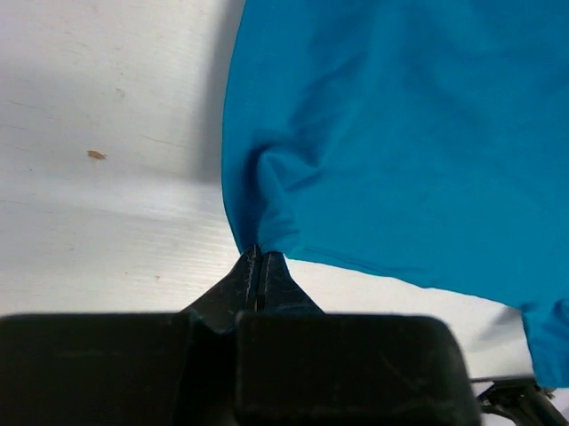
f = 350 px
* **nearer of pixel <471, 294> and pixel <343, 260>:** pixel <343, 260>
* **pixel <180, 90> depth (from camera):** 15 centimetres
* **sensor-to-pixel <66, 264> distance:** 18 centimetres
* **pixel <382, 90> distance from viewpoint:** 17 centimetres
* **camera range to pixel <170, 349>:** 4 centimetres
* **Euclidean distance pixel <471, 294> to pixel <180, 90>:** 30 centimetres
